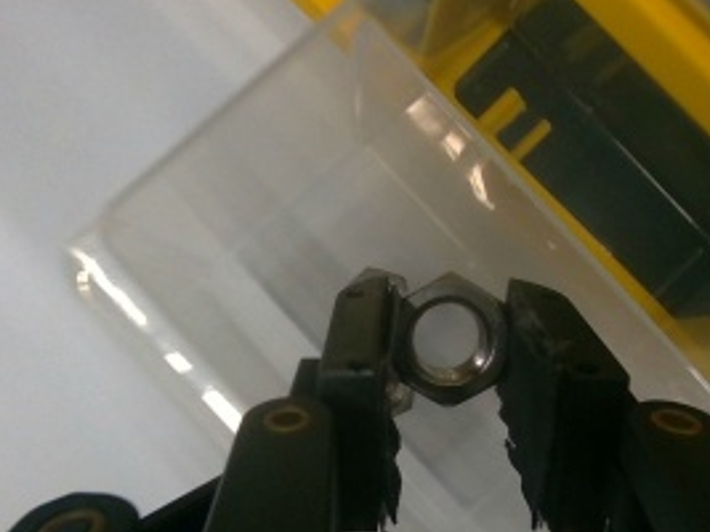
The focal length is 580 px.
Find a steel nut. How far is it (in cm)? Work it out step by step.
Position in the image: (456, 384)
Opposite edges: (437, 403), (465, 281)
Apparent size = √((465 − 437)² + (403 − 281)²) = 125 px
Physical size ≈ 1.9 cm
Distance = focal length × physical size / apparent size = 580 × 1.9 / 125 = 8.8 cm
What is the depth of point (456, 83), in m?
0.199
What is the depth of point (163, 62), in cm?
21.4
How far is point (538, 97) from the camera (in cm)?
20.2
